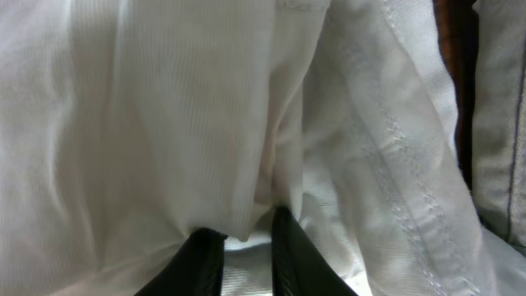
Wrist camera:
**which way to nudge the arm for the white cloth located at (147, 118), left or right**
Left, I think.

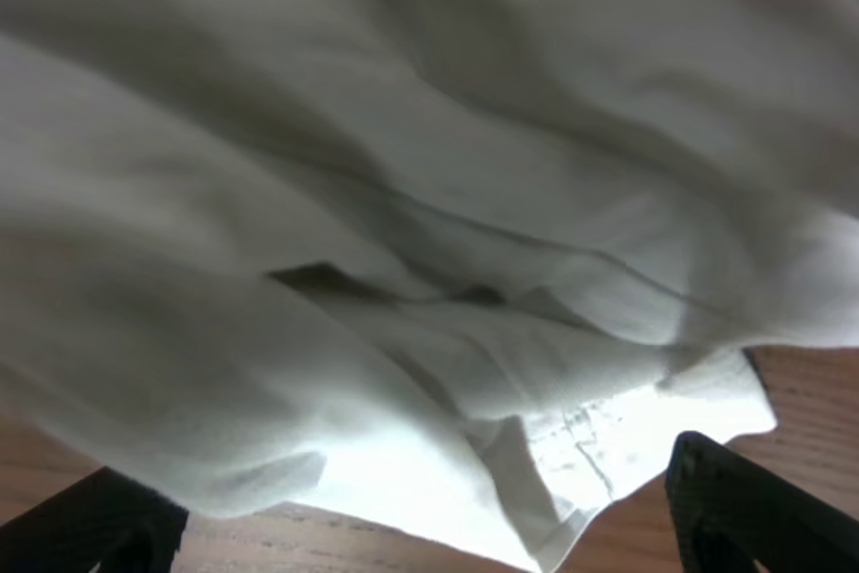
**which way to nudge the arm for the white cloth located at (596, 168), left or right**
Right, I think.

